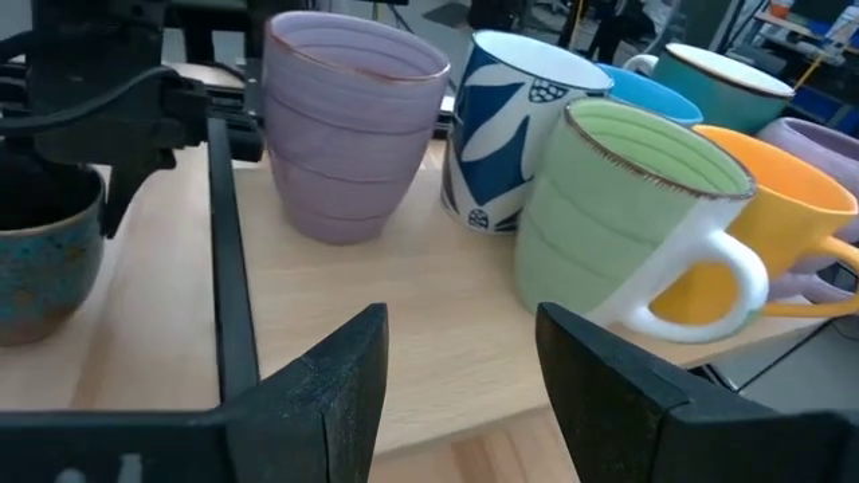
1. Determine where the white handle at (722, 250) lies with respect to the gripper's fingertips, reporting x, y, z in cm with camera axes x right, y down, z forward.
(11.4, -1.6, 7.1)
